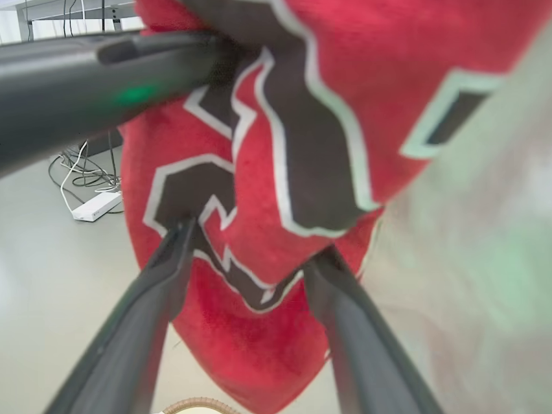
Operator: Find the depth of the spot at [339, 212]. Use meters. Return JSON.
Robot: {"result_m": 0.073}
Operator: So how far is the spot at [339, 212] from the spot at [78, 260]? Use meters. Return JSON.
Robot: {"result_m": 1.074}
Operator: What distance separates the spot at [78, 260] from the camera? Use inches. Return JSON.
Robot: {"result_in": 36.5}
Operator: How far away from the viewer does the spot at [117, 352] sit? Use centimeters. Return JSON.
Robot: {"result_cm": 6.1}
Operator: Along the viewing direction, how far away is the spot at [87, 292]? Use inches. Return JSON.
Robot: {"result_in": 31.8}
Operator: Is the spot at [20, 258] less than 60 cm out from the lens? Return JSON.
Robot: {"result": false}
